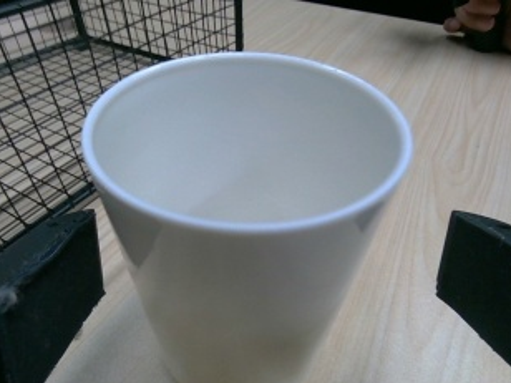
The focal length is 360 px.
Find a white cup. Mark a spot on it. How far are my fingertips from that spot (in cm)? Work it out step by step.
Where the fingertips would meet: pixel (270, 219), depth ≈ 11.2 cm
White cup: pixel (248, 146), depth ≈ 12.2 cm
Ahead = object depth - fingertip depth = 12.2 - 11.2 = 1.0 cm
Right of the fingertips ≈ -0.6 cm
Down from the fingertips ≈ -2.4 cm
Straight-line distance = √(ahead² + right² + down²) = √(1.0² + (-0.6)² + (-2.4)²) = 2.7 cm
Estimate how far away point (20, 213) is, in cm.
19.7
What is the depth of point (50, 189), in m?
0.210
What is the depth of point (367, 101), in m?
0.093
